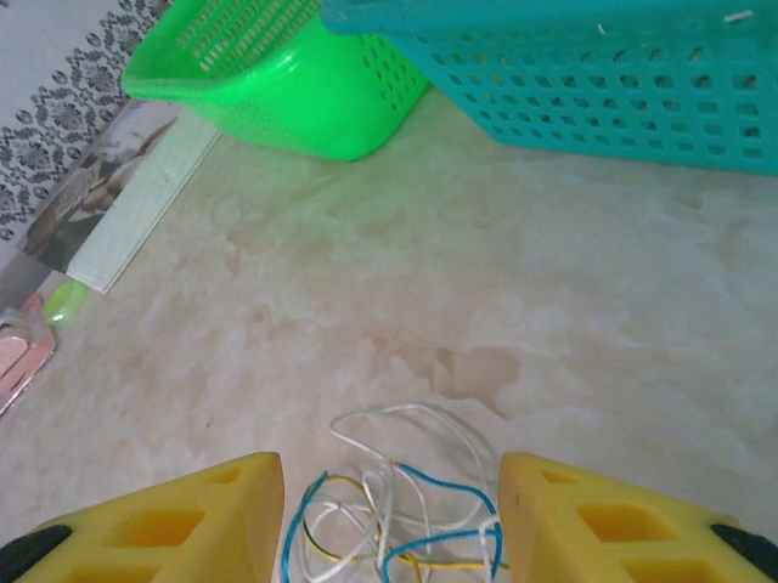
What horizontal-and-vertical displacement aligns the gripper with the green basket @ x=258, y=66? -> 2.4 inches to the left / 2.9 inches up.
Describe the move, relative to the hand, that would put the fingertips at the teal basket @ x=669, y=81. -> 3.4 inches to the right / 2.7 inches up / 3.7 inches forward.
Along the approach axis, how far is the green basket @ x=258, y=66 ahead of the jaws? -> Approximately 7.2 inches.
